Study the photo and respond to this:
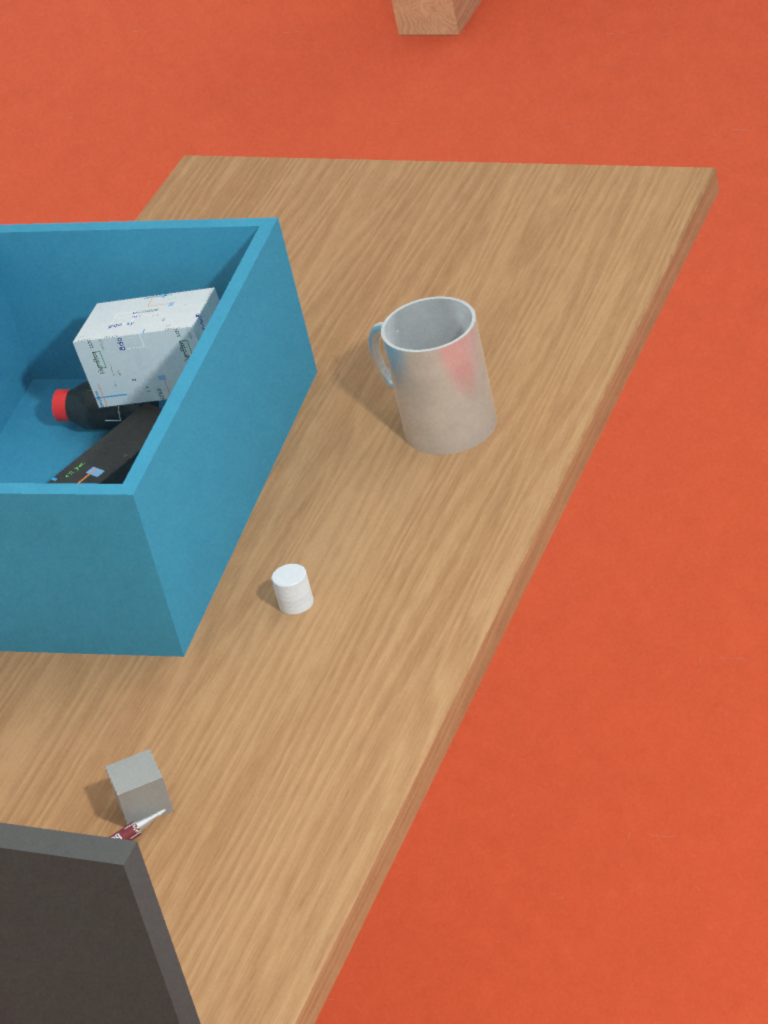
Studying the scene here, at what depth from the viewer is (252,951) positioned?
75.98 inches

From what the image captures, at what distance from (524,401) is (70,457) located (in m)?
0.42

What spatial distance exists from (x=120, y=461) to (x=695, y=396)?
1423mm

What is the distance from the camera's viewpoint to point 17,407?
2551 mm

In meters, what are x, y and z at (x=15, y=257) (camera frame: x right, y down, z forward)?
(-0.342, -0.236, 2.495)

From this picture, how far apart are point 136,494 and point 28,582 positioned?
0.486ft

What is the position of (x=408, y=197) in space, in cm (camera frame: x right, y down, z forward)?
(2.5, -31.9, 272.3)

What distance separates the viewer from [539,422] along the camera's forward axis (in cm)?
237.3

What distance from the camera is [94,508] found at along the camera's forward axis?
212.9 centimetres

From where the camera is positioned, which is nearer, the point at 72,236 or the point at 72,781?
the point at 72,781

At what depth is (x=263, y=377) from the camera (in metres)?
2.37

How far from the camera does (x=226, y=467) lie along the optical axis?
2294 millimetres

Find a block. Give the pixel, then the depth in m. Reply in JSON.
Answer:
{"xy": [139, 787], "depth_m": 2.039}

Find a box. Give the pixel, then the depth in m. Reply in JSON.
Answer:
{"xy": [142, 344], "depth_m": 2.385}

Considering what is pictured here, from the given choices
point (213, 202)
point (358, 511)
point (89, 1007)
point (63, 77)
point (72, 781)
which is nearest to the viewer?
point (89, 1007)

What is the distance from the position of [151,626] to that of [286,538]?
0.560 feet

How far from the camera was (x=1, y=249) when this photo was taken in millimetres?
2493

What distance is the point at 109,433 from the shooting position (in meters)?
2.42

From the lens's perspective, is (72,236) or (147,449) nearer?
(147,449)
